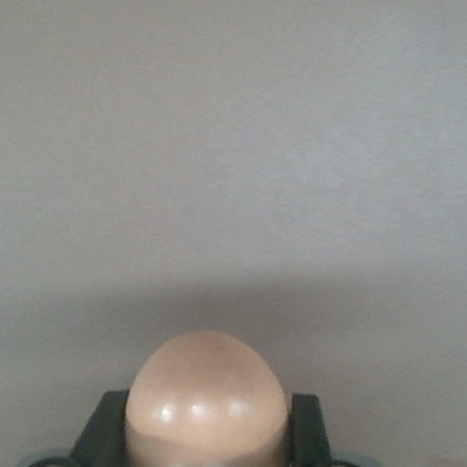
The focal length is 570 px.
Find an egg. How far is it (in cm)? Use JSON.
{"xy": [207, 405], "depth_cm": 13.2}
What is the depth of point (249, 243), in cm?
31.1
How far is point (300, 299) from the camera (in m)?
0.31
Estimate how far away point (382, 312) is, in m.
0.30
